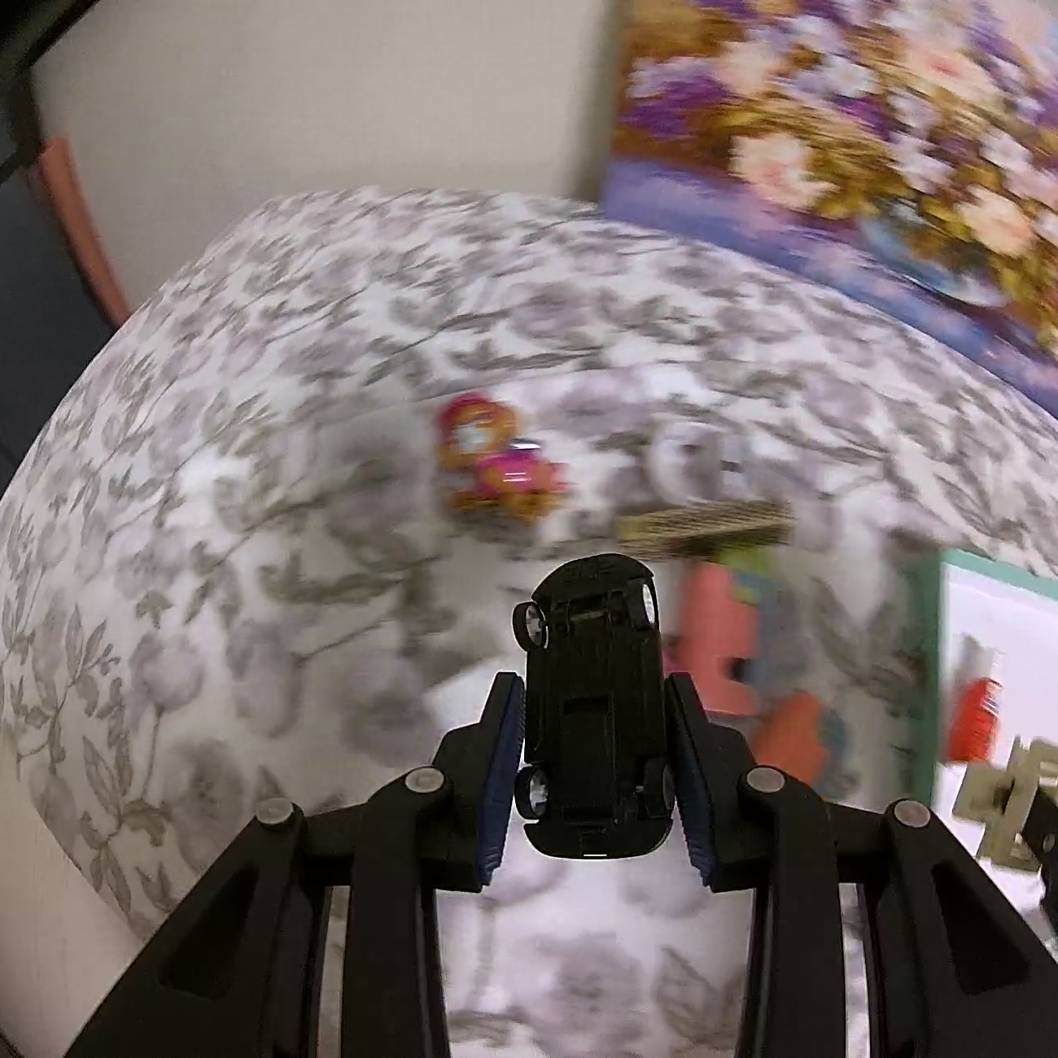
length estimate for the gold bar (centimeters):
8.3
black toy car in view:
yes
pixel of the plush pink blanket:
not found
